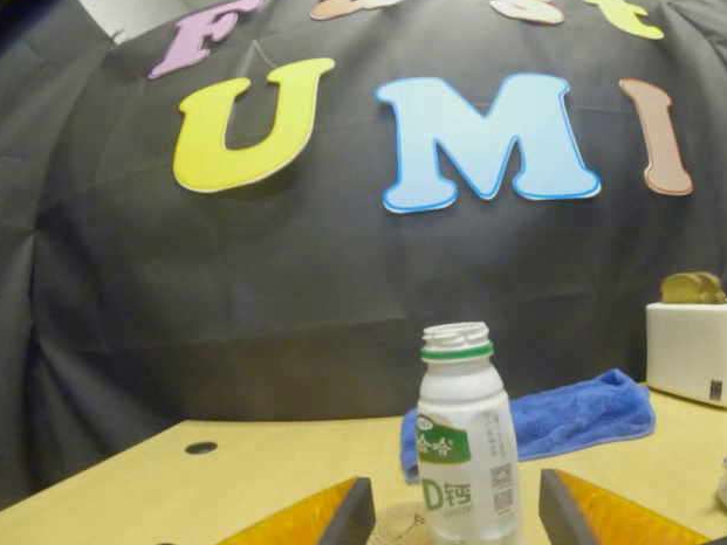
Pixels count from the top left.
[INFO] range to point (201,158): 66.9 cm
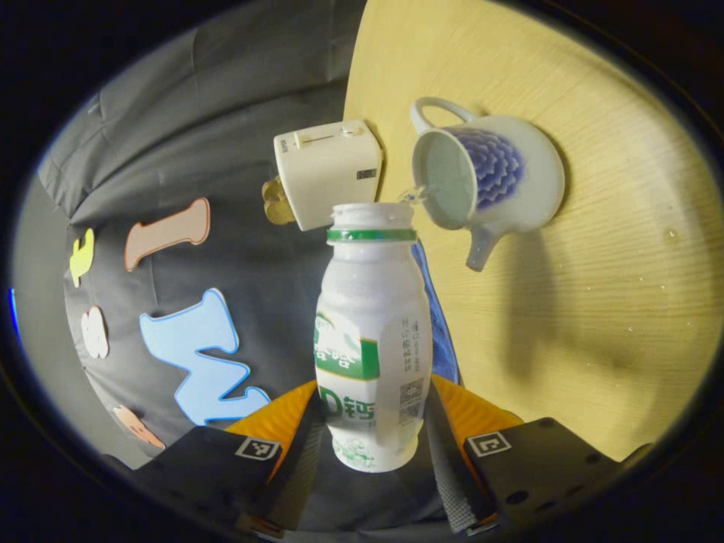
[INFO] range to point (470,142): 10.5 cm
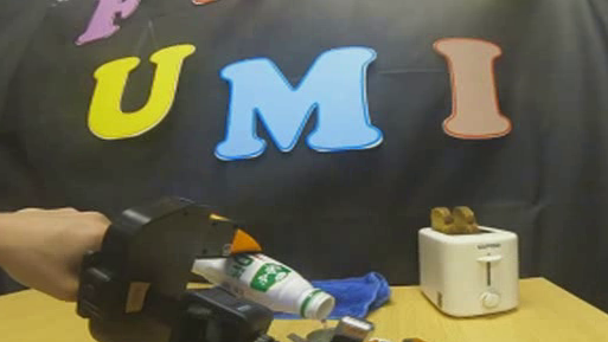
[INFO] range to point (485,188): 71.3 cm
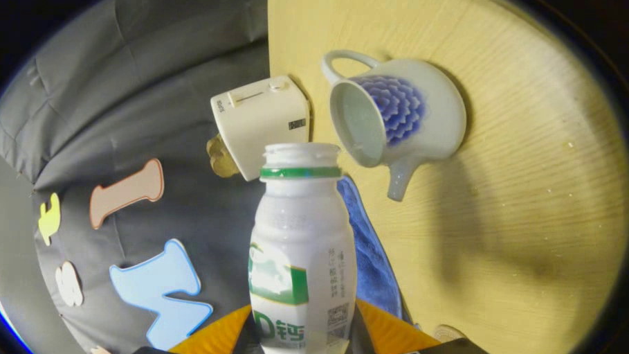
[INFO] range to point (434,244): 21.8 cm
